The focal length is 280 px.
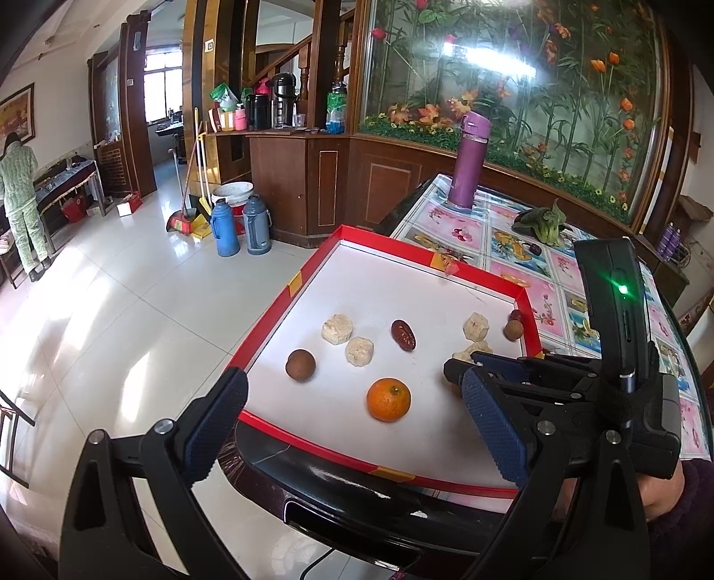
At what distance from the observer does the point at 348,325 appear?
24.3 centimetres

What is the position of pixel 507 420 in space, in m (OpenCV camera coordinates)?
(0.048, 0.040, 0.070)

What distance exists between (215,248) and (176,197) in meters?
1.430

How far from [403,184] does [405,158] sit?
148 mm

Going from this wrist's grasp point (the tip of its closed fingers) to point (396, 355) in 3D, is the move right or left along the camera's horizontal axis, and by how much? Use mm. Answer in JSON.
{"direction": "right", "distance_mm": 38}

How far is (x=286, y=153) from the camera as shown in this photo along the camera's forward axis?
136.9 cm

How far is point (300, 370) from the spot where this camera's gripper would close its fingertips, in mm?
83

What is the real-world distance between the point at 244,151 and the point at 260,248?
86.5 centimetres

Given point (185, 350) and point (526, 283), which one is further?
point (185, 350)

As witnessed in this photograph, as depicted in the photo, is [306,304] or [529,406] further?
[306,304]

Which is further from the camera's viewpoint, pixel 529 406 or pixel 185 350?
pixel 185 350

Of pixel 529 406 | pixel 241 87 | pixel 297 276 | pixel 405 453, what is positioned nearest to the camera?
pixel 529 406

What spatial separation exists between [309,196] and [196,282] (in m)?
0.839

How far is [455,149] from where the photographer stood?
1.221 metres

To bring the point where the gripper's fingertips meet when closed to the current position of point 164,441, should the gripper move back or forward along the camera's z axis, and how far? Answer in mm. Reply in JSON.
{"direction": "back", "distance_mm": 74}

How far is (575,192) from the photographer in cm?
105.7

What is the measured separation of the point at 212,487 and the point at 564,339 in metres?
1.027

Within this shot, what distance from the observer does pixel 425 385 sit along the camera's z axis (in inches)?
8.67

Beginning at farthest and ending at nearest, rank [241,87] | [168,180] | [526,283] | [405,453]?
[168,180], [241,87], [526,283], [405,453]

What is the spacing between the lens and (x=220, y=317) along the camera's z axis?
49.22 inches

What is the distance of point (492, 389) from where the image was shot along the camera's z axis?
3.48 inches

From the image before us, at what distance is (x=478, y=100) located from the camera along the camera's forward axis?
1.032m

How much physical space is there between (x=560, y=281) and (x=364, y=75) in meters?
1.427

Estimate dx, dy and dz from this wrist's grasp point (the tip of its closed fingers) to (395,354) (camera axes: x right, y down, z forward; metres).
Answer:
(0.037, 0.020, 0.112)

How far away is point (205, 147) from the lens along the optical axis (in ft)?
5.121

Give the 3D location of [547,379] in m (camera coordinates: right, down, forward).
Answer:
(0.140, 0.062, 0.155)

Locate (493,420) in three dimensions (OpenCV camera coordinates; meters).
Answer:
(0.048, 0.043, 0.078)
